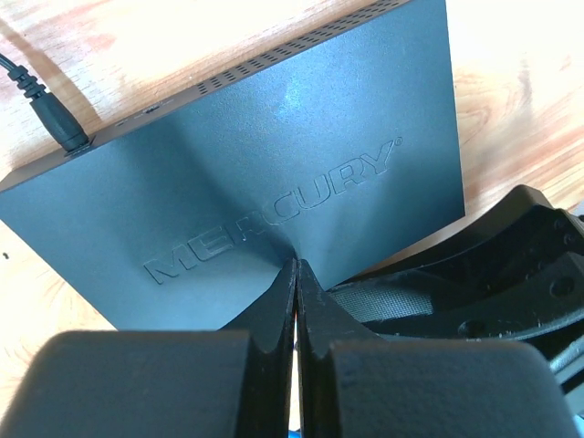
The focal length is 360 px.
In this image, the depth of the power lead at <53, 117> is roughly 0.106m.
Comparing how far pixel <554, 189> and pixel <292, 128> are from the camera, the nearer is pixel <292, 128>.
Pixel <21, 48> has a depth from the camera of 0.109m.
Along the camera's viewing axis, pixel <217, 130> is 0.115m out.
